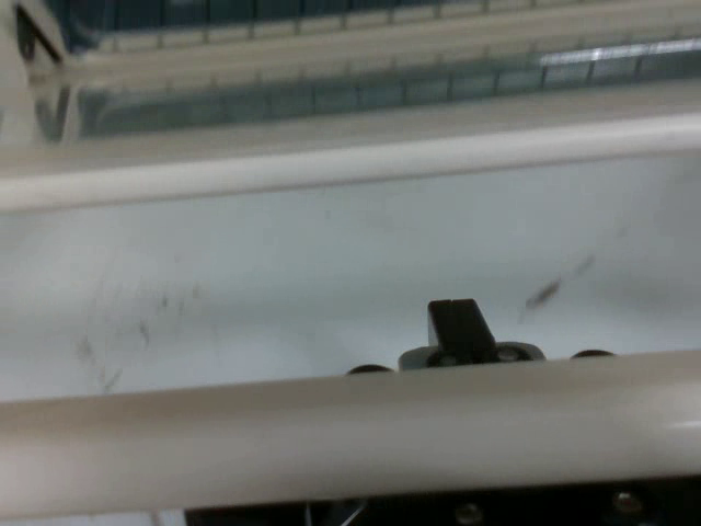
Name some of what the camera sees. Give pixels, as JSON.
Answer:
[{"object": "handle bar", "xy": [329, 438]}]

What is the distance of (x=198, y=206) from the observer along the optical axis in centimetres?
31.8

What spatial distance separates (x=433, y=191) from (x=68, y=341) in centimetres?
17.8

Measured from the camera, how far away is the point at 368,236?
304 millimetres

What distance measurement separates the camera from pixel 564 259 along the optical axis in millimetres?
292

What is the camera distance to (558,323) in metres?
0.281

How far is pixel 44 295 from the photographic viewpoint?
12.01 inches

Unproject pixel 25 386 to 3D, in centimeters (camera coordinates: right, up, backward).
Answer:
(-14.0, -5.4, -28.8)

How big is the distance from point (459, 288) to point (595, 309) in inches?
2.24

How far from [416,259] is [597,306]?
0.259 ft

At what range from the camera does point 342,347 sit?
0.932 ft

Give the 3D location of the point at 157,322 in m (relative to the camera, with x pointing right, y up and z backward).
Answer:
(-0.086, -0.027, -0.296)

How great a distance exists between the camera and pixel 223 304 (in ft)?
0.973

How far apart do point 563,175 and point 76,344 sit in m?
0.233

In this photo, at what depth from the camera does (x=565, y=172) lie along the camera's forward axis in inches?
12.14
